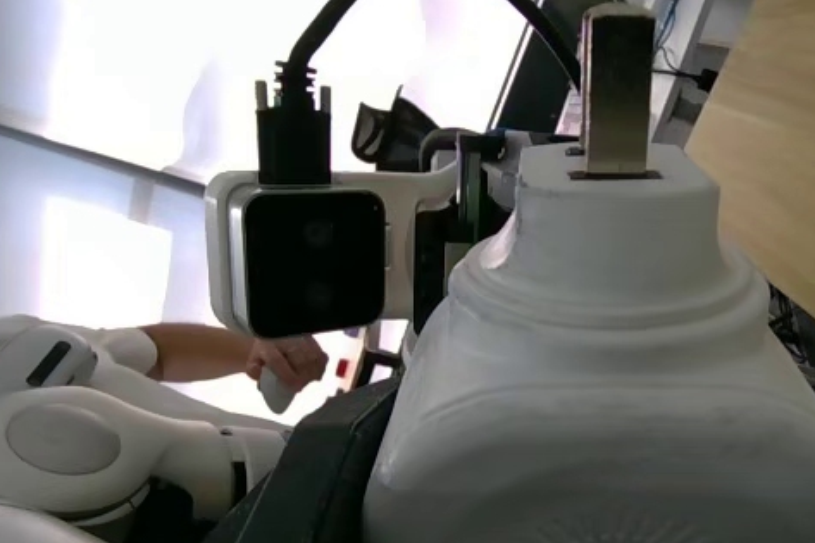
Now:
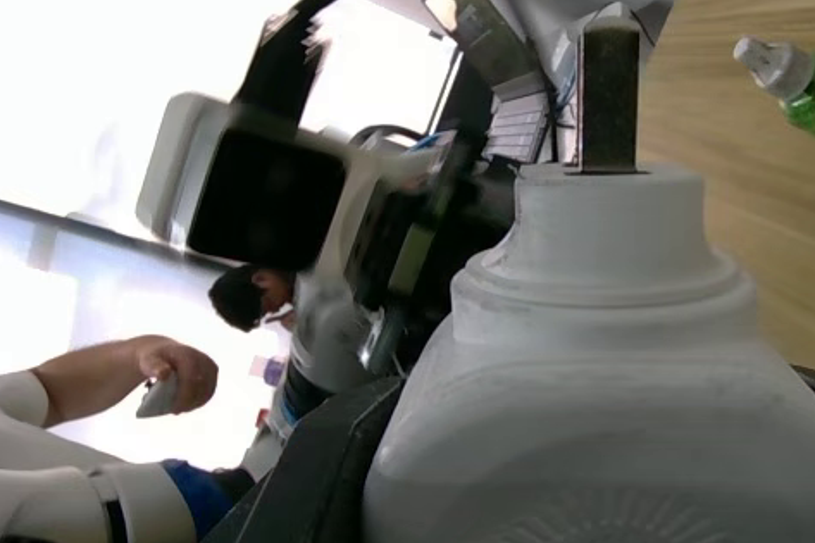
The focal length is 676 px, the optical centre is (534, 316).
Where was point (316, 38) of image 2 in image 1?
moved
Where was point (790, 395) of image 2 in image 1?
on the gripper
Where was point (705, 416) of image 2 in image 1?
moved
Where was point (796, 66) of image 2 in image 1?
out of view
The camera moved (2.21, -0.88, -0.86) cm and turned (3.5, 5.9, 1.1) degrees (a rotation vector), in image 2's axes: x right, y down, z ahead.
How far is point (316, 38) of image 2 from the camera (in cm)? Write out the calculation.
In image 1: it moved, so can't triangulate
Estimated depth ≈ 19.0 cm
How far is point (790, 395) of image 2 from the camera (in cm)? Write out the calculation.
In image 1: it moves with the camera, so can't triangulate
Estimated depth ≈ 6.9 cm
